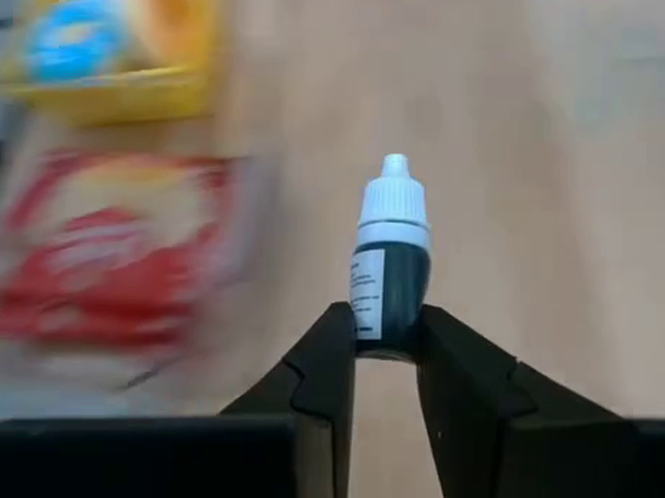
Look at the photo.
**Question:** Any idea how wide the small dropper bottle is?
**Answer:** 1.7 cm

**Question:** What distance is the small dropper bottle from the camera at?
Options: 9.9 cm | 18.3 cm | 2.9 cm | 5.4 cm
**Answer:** 9.9 cm

